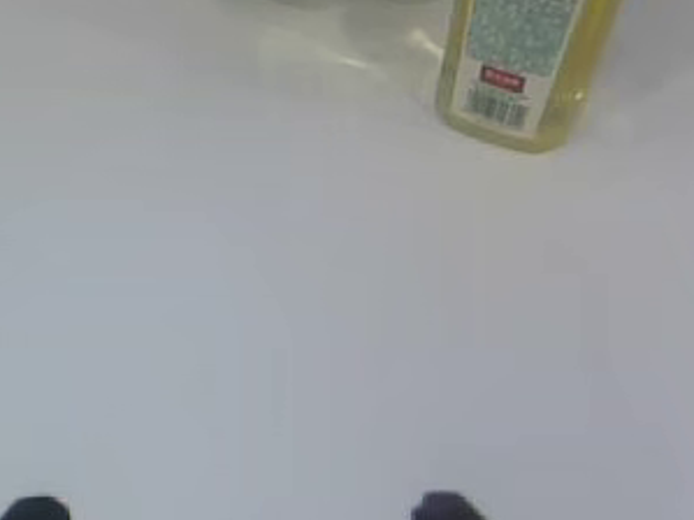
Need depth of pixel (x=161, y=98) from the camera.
46.8 centimetres or so.

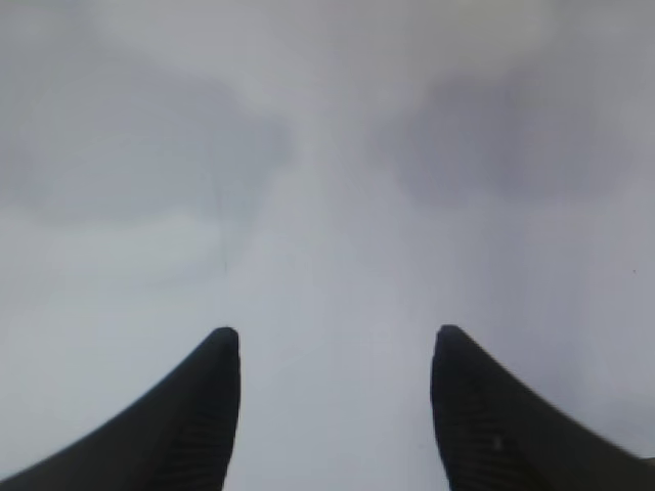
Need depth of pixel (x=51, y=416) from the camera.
23.7 centimetres or so.

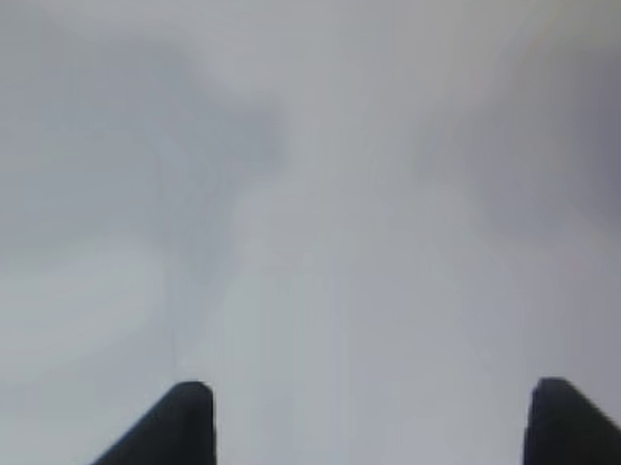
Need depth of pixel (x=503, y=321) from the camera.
26.6 centimetres or so.

